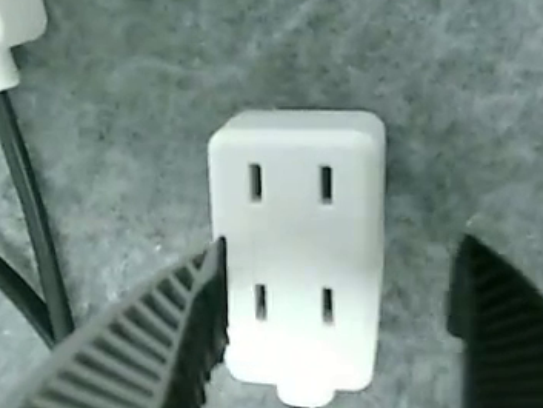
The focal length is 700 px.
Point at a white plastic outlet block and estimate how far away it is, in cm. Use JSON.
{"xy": [296, 174], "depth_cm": 12.7}
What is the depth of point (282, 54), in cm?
13.5
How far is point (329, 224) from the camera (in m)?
0.129
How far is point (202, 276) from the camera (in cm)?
11.4
